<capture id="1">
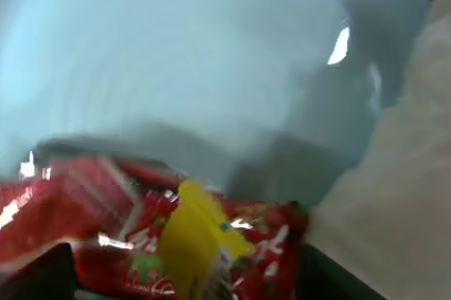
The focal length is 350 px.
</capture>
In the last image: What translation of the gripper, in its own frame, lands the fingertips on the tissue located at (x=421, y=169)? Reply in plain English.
Along the gripper's own axes, the tissue located at (x=421, y=169) is offset from the fingertips by 0.066 meters right, 0.023 meters up and 0.011 meters forward.
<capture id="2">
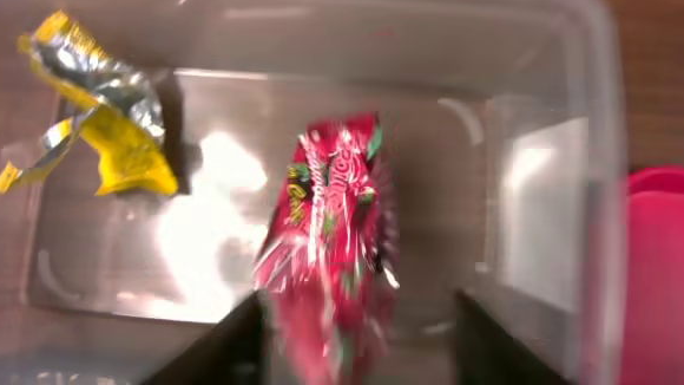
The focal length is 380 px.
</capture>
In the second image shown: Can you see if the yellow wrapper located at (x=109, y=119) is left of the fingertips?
yes
